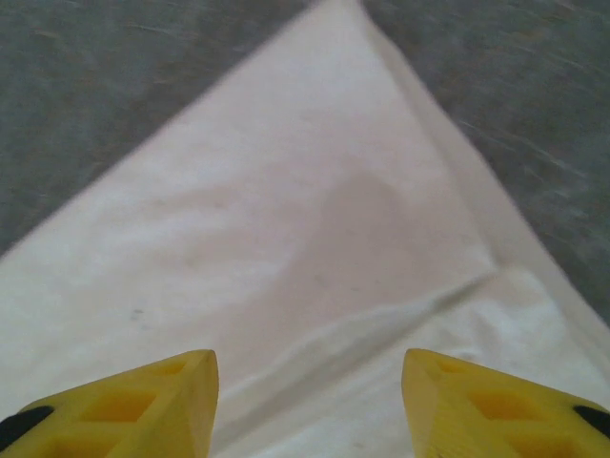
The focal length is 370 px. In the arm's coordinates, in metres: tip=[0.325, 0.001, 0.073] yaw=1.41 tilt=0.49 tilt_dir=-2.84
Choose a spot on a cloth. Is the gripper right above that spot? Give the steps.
Cloth: pixel (308, 228)
Where the gripper would land: (343, 310)
Gap right in the image: about -0.014 m
Gap up in the image: about 0.033 m
Image right, in the arm's axes = (cos(yaw), sin(yaw)) = (cos(1.41), sin(1.41)) = (0.160, 0.987)
Image up, in the arm's axes = (-sin(yaw), cos(yaw)) = (-0.987, 0.160)
Move = gap right * image right + gap up * image up = -0.014 * (0.160, 0.987) + 0.033 * (-0.987, 0.160) = (-0.035, -0.009) m
New position = tip + move = (0.325, 0.001) + (-0.035, -0.009) = (0.290, -0.008) m
Length of the move = sqrt((-0.035)^2 + (-0.009)^2) = 0.036 m
Lined up (within 0.02 m)? 0.036 >= 0.02, so no
